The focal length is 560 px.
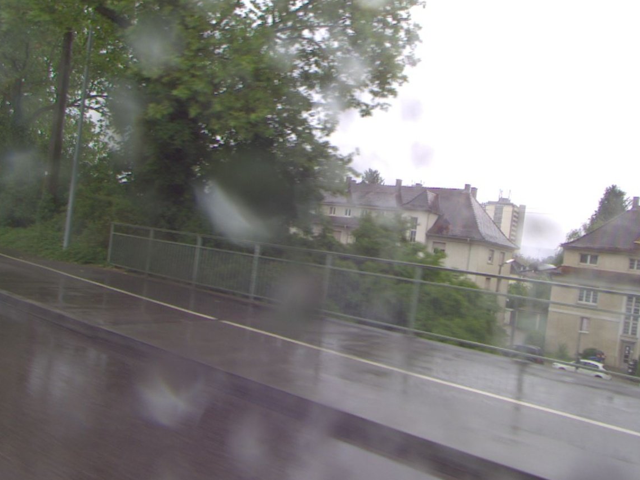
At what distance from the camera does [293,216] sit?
16.0m

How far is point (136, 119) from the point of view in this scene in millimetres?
14326

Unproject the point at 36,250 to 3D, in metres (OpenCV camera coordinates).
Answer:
(-9.37, 0.36, 19.26)

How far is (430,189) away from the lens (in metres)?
64.5

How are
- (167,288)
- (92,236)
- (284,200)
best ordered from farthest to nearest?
(92,236) > (284,200) > (167,288)

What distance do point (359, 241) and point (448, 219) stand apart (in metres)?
43.2

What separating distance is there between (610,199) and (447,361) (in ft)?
248

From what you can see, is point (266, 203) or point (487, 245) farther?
point (487, 245)

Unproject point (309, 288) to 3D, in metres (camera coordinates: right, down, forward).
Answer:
(-0.25, 1.16, 13.89)

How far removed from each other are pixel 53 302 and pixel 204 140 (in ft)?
27.8

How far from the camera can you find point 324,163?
1704 cm

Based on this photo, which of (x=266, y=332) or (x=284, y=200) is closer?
(x=266, y=332)

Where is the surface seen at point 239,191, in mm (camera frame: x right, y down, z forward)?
(-2231, -1283, 15806)

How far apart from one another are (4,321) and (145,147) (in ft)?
28.5

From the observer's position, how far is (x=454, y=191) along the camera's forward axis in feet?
205

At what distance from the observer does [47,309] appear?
8.95 meters

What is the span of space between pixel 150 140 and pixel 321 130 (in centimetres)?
478

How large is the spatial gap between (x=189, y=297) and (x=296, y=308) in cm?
375

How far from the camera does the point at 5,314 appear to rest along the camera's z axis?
361 inches

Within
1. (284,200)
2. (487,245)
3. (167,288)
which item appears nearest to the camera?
(167,288)

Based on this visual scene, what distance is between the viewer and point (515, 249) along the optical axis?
6320 cm

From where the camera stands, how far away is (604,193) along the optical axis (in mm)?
74752

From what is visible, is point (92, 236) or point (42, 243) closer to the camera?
point (92, 236)
